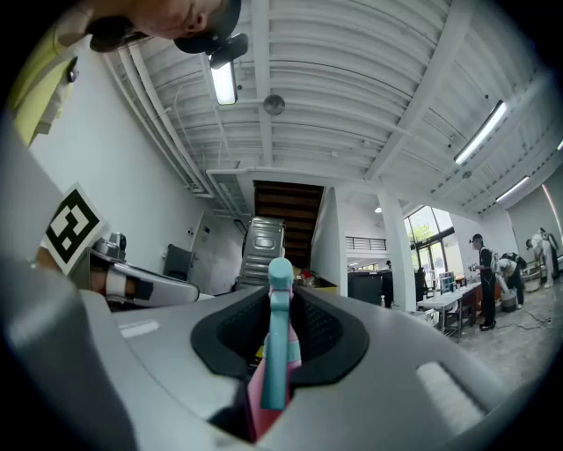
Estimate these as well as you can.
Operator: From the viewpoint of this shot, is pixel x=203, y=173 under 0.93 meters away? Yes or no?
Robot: No.
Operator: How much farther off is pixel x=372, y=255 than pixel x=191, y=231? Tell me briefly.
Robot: The difference in camera distance, pixel x=372, y=255 minus pixel x=191, y=231, is 4.12 meters.
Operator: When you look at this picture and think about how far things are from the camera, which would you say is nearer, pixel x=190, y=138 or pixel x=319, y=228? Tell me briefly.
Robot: For pixel x=190, y=138 versus pixel x=319, y=228, closer to the camera is pixel x=190, y=138.
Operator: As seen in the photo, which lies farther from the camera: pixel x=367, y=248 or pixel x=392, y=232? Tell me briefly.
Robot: Of pixel x=367, y=248 and pixel x=392, y=232, the camera is farther from pixel x=367, y=248.
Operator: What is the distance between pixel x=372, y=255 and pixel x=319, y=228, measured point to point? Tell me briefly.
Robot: Pixel x=319, y=228 lies at a distance from pixel x=372, y=255 of about 5.92 meters.
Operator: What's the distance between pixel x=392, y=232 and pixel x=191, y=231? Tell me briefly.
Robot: A string stretched from pixel x=392, y=232 to pixel x=191, y=231 would measure 3.65 meters.
